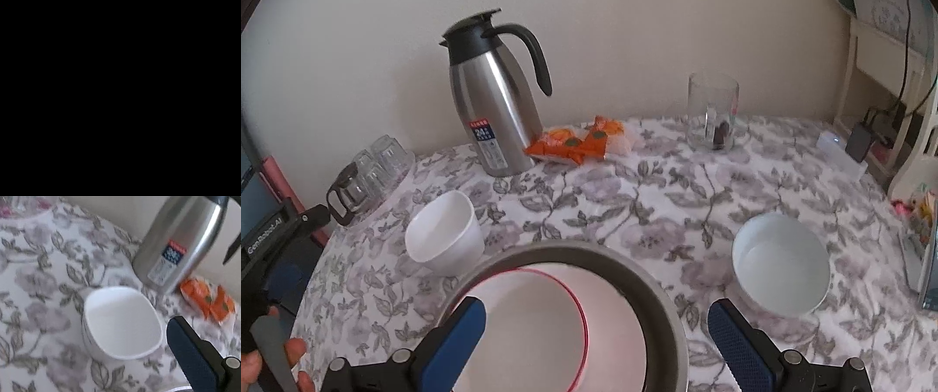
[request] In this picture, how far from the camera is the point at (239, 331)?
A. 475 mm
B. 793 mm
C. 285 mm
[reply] A.
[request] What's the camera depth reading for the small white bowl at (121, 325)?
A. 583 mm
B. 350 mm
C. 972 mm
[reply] B.
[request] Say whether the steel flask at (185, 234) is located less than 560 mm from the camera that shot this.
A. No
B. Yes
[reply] B.
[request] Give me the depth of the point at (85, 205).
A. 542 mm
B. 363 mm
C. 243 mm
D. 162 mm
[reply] A.
